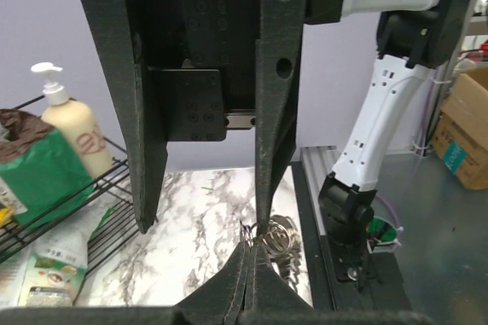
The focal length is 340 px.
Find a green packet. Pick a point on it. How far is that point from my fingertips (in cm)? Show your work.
Where the fingertips would meet: at (251, 250), depth: about 14.9 cm
Green packet: at (55, 272), depth: about 52.1 cm
Ahead = object depth - fingertip depth = 52.1 - 14.9 = 37.2 cm
Right of the fingertips: about -32.5 cm
Down from the fingertips: about 8.3 cm
Total distance = sqrt(ahead^2 + right^2 + down^2) = sqrt(37.2^2 + (-32.5)^2 + 8.3^2) = 50.1 cm
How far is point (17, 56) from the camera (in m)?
0.685
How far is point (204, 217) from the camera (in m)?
0.713
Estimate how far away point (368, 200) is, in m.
0.541
